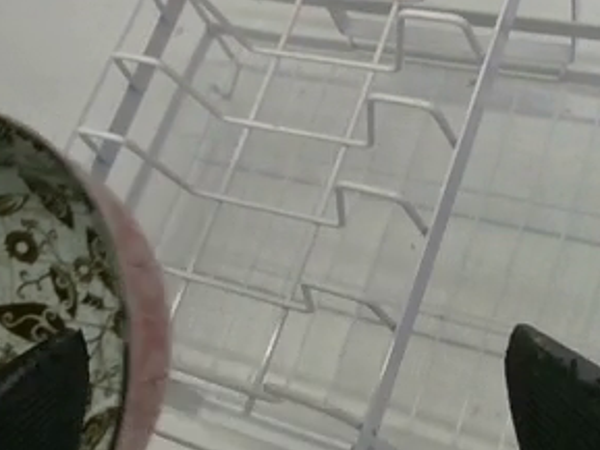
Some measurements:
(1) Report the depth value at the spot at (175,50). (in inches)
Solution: 27.0 in
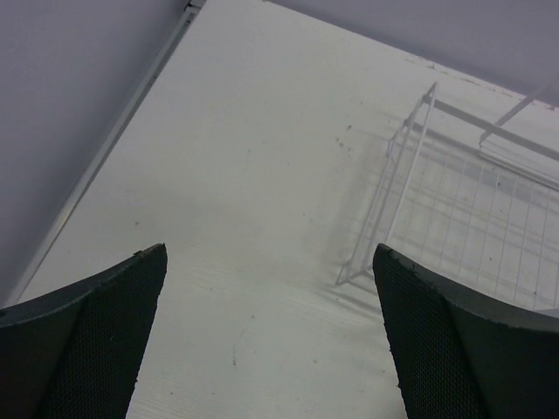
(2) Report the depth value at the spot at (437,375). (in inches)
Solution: 3.4 in
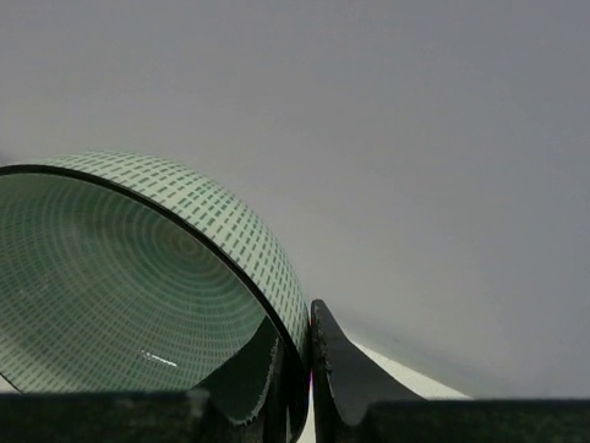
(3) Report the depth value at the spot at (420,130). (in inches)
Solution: 16.9 in
